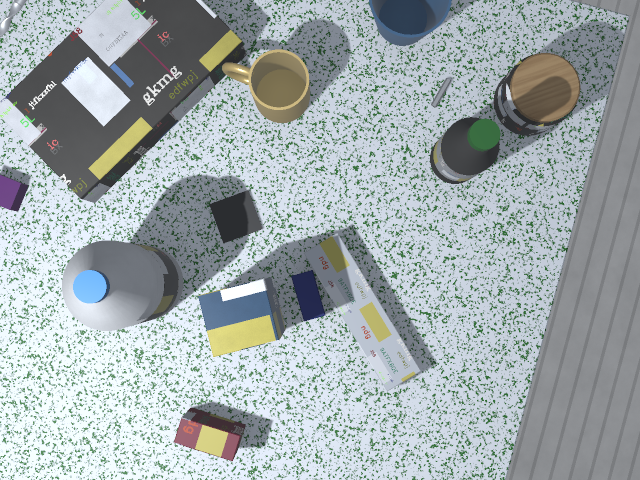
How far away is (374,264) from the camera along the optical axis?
1265 mm

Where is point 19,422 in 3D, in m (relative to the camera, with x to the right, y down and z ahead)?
(-0.355, 0.216, 1.259)

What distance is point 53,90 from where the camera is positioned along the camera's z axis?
1192 mm

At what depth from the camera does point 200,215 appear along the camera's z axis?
4.155ft

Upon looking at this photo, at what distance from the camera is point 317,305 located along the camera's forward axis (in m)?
1.239

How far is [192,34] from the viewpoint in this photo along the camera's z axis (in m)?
1.194

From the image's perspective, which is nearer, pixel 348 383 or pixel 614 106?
pixel 348 383

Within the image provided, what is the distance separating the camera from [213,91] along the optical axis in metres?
1.271

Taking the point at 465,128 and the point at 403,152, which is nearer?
the point at 465,128

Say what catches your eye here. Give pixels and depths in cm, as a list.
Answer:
- mug (275, 84): 126.7 cm

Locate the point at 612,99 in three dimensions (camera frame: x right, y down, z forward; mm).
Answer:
(604, -290, 2201)

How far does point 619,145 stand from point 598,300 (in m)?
0.323

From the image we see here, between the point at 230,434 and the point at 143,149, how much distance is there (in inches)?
13.53

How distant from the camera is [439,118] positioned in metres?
1.270

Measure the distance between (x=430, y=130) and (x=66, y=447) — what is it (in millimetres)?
572

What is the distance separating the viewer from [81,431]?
4.131ft

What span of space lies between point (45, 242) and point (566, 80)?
0.629m

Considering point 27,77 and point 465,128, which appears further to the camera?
point 27,77
